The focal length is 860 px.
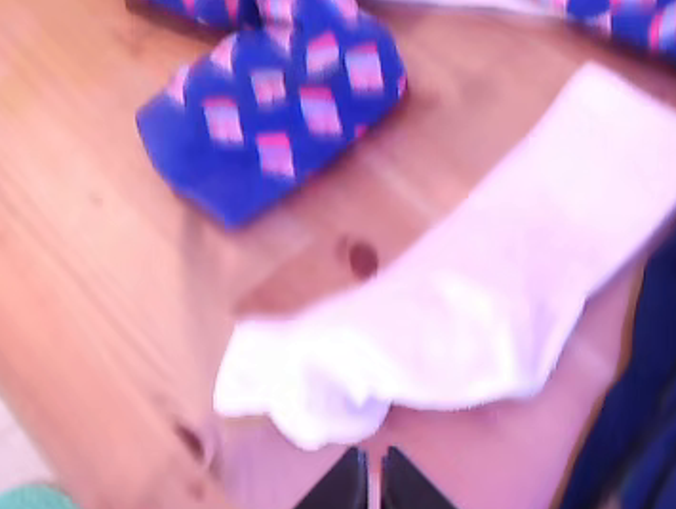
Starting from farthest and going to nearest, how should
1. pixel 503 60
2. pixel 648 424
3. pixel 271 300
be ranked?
1. pixel 503 60
2. pixel 271 300
3. pixel 648 424

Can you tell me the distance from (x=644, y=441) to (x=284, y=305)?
14.4cm

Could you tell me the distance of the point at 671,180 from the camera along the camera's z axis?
1.093 feet

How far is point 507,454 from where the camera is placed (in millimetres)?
301

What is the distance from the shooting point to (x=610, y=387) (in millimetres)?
296

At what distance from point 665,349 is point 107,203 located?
23.3 centimetres

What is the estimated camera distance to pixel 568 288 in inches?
12.85

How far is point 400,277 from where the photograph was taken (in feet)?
1.054

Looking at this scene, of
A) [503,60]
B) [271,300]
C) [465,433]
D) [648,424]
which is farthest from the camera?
[503,60]

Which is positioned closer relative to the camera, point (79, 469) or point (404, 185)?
point (79, 469)

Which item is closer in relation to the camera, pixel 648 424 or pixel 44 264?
pixel 648 424

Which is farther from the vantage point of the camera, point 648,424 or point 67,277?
point 67,277

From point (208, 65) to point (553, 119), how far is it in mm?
141

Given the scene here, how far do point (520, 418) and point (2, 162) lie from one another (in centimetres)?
25.1

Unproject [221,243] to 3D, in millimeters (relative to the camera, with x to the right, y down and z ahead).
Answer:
(-48, -5, 358)

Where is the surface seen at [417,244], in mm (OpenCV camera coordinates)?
(31, -4, 336)

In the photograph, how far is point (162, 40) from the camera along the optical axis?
416 mm

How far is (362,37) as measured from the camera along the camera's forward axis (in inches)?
13.56

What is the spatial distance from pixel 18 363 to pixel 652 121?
0.886 ft

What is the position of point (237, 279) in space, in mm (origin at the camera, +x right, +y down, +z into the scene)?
(-41, 10, 348)

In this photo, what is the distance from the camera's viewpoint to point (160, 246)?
36.0 centimetres

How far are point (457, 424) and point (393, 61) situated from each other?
0.499 feet

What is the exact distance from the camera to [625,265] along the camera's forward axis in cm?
33.1
